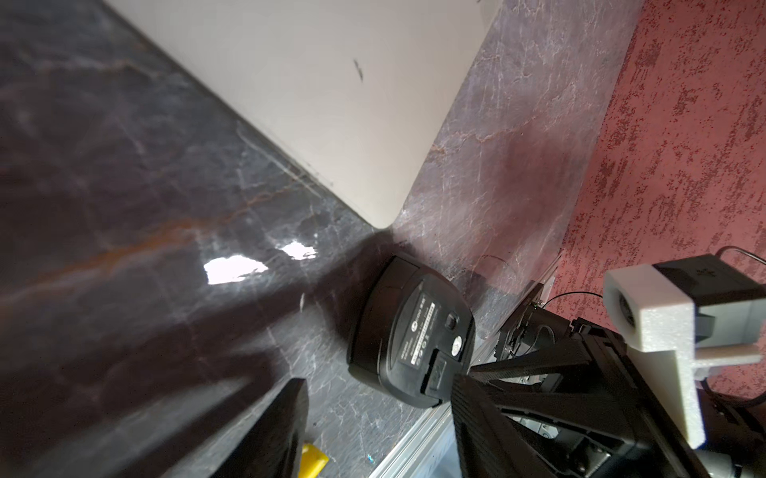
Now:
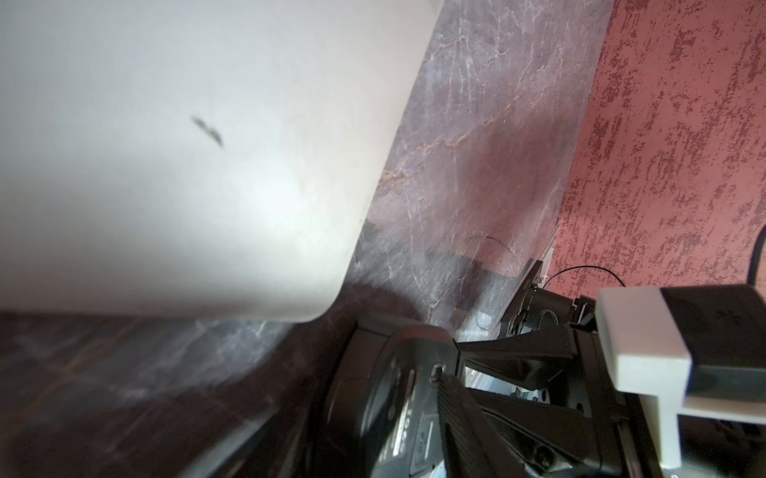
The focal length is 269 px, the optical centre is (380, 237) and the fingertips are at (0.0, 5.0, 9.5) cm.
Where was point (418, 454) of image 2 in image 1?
[432, 382]
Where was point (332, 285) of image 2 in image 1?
[399, 198]
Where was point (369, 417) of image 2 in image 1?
[397, 321]
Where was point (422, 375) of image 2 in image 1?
[440, 314]
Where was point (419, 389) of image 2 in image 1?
[436, 324]
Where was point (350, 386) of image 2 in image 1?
[387, 291]
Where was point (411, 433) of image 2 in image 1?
[426, 354]
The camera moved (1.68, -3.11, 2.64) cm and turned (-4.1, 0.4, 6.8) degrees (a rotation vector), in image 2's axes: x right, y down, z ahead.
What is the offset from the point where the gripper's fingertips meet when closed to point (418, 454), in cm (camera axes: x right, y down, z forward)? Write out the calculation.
Match in image 1: (432, 382)
Lens distortion: small
With the camera's turn undone = (432, 382) rotated by (4.1, -0.4, -6.8) degrees = (443, 351)
Shift in y = 351 − 454 = -103 px
Pixels from centre = 351 − 237 = 114 px
Depth = (focal length × move down − pixels from centre × move ahead) ÷ shift = (269 × (-3.11) − 114 × 2.64) ÷ (-103) = (-836.59 − 300.96) ÷ (-103) = -1137.55 ÷ (-103) = 11.0 cm
Right of the camera ≈ 1.6 cm
Down from the camera ≈ 8.3 cm
Offset = (right, down, depth) − fingertips = (1.6, 8.3, 11.0) − (0.0, 5.0, 9.5) = (1.6, 3.3, 1.5) cm
Would closing now pinch that exact spot? no
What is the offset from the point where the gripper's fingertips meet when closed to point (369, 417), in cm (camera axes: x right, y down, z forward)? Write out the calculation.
Match in image 1: (397, 321)
Lens distortion: small
With the camera's turn undone = (397, 321) rotated by (4.1, -0.4, -6.8) degrees = (403, 298)
Shift in y = 298 − 417 = -119 px
Pixels from centre = 298 − 237 = 61 px
Depth = (focal length × move down − pixels from centre × move ahead) ÷ shift = (269 × (-3.11) − 61 × 2.64) ÷ (-119) = (-836.59 − 161.04) ÷ (-119) = -997.63 ÷ (-119) = 8.4 cm
Right of the camera ≈ -0.3 cm
Down from the camera ≈ 5.3 cm
Offset = (right, down, depth) − fingertips = (-0.3, 5.3, 8.4) − (0.0, 5.0, 9.5) = (-0.3, 0.3, -1.1) cm
Would closing now pinch that exact spot? yes
